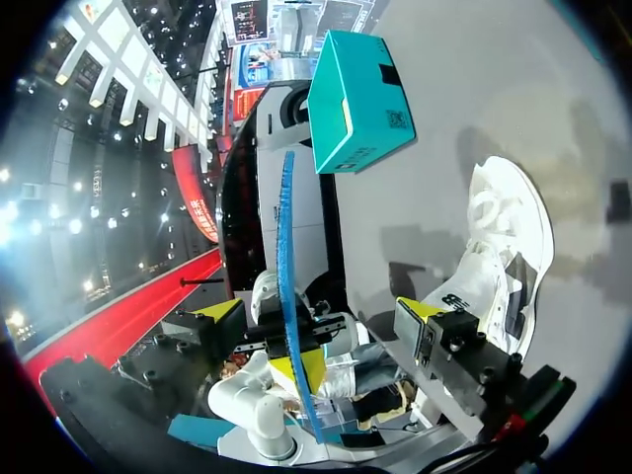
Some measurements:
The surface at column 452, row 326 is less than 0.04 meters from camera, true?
no
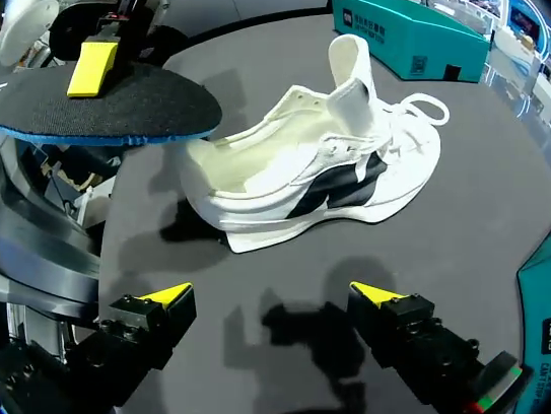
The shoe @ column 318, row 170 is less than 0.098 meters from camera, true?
no
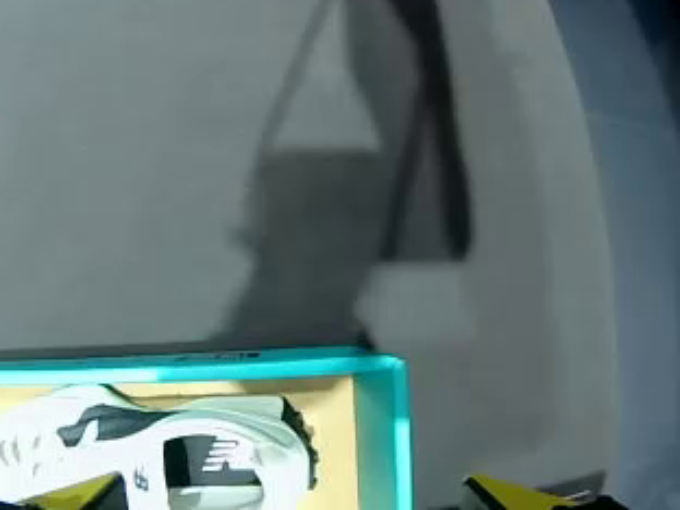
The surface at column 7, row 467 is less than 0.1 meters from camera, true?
no
